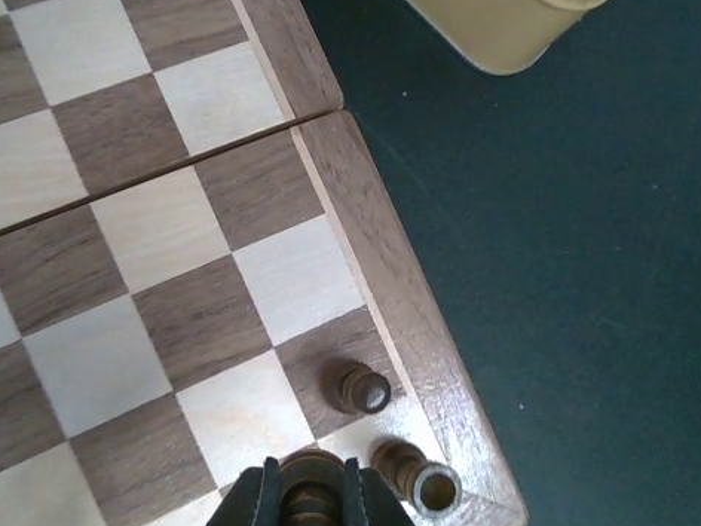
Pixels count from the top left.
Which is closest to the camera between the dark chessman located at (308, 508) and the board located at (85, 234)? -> I'd say the dark chessman.
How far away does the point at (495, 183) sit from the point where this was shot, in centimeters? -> The camera is 22.2 centimeters from the point at (495, 183).
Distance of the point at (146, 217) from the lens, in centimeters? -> Somewhere near 16.2 centimeters.
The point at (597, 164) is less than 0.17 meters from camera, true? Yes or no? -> No.
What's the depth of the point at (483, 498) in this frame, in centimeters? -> About 17.7 centimeters.
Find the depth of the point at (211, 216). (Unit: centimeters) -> Close to 16.7 centimeters.
